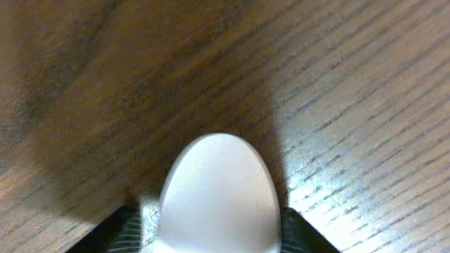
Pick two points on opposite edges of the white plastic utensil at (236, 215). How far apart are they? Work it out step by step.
Actual size ≈ 3.2 cm
Endpoints: (160, 215), (279, 215)
Apparent size = 279 - 160 = 119 px
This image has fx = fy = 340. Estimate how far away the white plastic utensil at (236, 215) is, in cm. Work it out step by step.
Distance from the camera = focal length · actual size / apparent size = 340 · 3.2 / 119 = 9.1 cm
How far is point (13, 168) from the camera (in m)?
0.09
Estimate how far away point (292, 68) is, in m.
0.08
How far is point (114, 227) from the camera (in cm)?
8.2
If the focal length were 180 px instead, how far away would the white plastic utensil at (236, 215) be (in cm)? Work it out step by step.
Distance from the camera = focal length · actual size / apparent size = 180 · 3.2 / 119 = 4.8 cm
